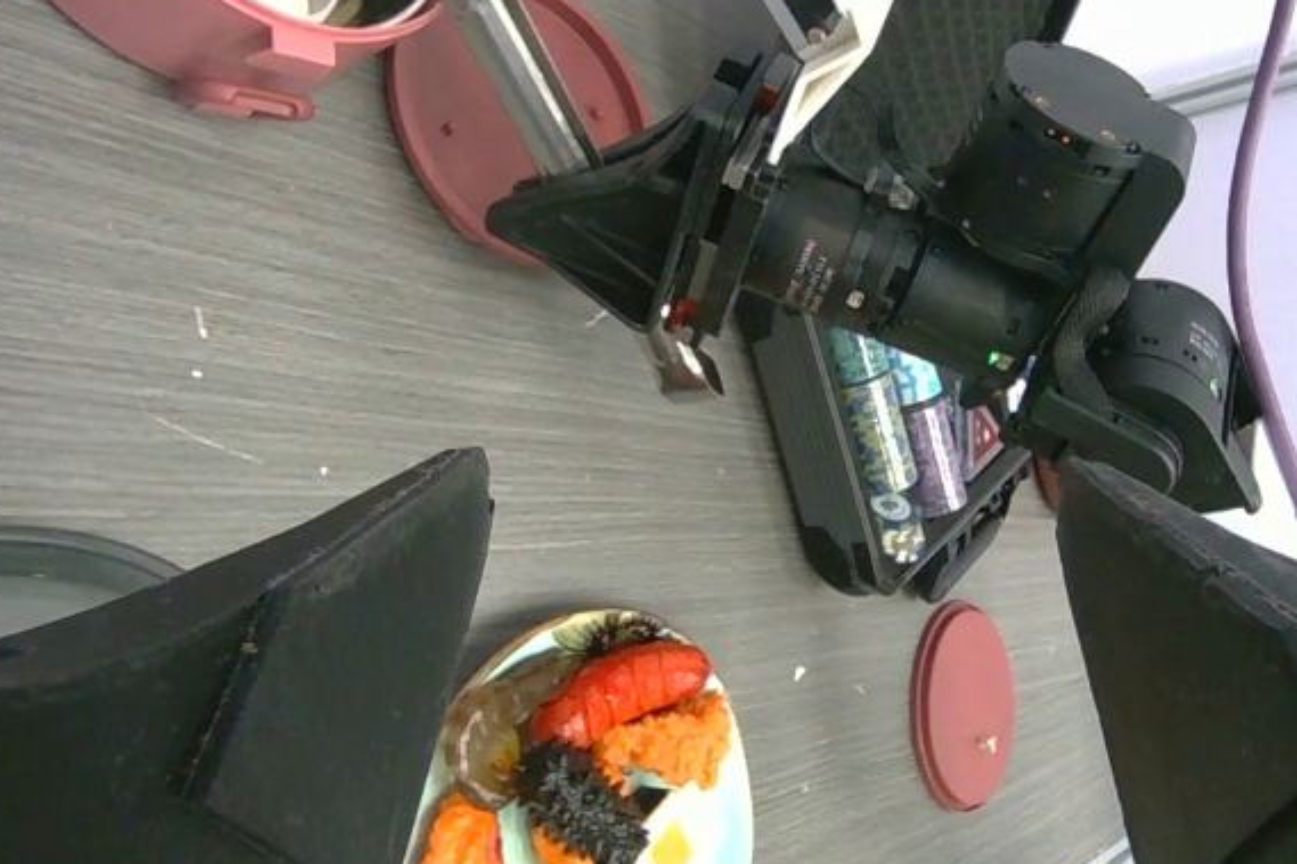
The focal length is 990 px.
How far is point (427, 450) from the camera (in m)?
0.399
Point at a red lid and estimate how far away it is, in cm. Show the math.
Location: (965, 671)
Opposite edges: (964, 602), (964, 810)
Size in pixels = 810 - 602 = 208 px
Actual size: about 14.0 cm
Distance from the camera = focal length * actual size / size in pixels = 990 * 14.0 / 208 = 66.6 cm
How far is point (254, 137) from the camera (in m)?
0.360
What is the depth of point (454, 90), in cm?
43.0
